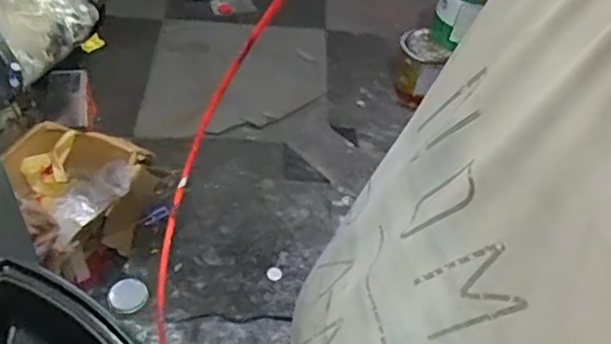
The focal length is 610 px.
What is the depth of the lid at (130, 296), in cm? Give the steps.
Edge pixels: (107, 295), (149, 295)
Real size ≈ 10.4 cm
Apparent size = 149 - 107 = 42 px
Distance = focal length × real size / apparent size = 610 × 10.4 / 42 = 151.0 cm
